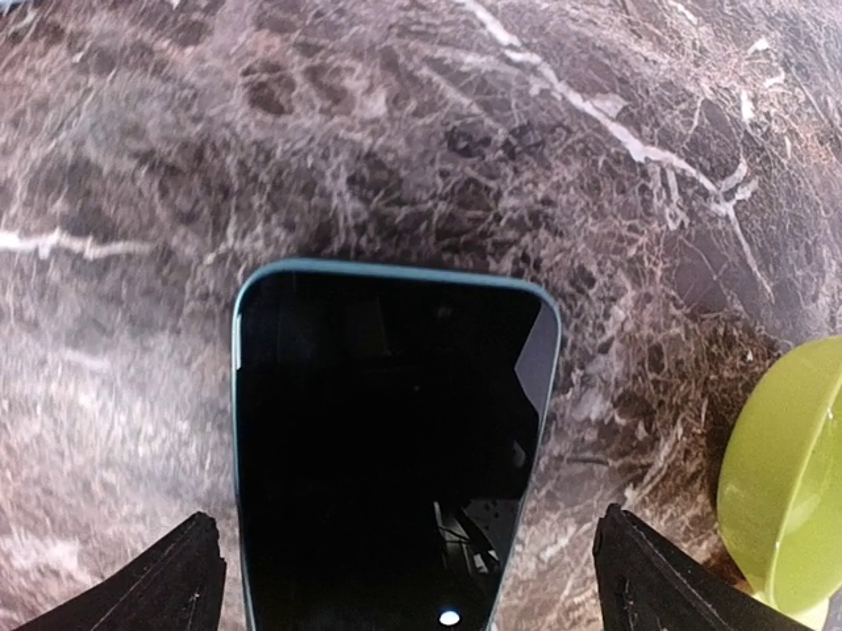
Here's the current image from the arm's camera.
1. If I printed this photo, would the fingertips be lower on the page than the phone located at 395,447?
yes
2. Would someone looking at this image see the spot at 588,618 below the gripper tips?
yes
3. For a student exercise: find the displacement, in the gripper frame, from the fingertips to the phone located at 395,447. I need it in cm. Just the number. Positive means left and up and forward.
[+0.4, +0.9, +2.5]
